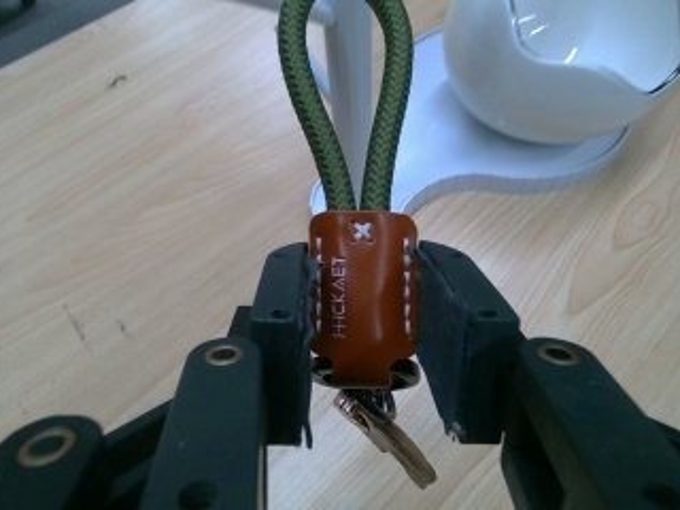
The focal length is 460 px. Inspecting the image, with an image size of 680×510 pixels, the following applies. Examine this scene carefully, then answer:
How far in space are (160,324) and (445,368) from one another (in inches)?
8.36

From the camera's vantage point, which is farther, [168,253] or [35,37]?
[35,37]

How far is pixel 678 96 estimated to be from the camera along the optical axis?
0.34 meters

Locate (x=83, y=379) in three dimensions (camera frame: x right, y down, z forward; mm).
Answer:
(-139, 67, 242)

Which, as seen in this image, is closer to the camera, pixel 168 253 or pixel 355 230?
pixel 355 230

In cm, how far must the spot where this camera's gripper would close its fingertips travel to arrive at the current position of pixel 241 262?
17.5

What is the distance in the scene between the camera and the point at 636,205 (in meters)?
0.29

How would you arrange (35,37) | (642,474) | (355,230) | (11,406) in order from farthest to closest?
1. (35,37)
2. (11,406)
3. (355,230)
4. (642,474)

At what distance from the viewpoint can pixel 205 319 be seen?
0.26 m

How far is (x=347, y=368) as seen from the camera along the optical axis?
94 millimetres

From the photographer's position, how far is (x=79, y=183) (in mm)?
315

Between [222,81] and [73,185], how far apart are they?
14.0cm

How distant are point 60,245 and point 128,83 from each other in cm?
15.7

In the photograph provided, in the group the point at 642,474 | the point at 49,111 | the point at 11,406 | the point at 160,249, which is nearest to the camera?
the point at 642,474

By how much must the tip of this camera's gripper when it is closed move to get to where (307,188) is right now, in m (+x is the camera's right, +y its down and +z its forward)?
(-0.026, -0.052, 0.192)

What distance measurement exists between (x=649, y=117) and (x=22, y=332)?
42.8 centimetres

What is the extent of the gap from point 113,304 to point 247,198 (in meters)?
0.10

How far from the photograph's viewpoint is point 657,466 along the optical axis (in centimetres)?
5.3

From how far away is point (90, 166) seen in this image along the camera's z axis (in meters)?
0.32

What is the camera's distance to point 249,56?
0.38m

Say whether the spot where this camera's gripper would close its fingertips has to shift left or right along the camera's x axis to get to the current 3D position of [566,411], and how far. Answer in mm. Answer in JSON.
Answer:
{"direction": "right", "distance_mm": 25}

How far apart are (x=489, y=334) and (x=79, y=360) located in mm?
245

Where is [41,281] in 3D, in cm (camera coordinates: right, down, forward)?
(-18.5, 1.6, 27.4)

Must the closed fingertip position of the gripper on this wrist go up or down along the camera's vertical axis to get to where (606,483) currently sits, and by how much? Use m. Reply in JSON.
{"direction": "down", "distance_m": 0.017}

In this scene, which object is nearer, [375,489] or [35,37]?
[375,489]

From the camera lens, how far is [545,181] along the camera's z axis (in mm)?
291

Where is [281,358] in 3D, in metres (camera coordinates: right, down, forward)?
(-0.010, 0.017, 0.075)
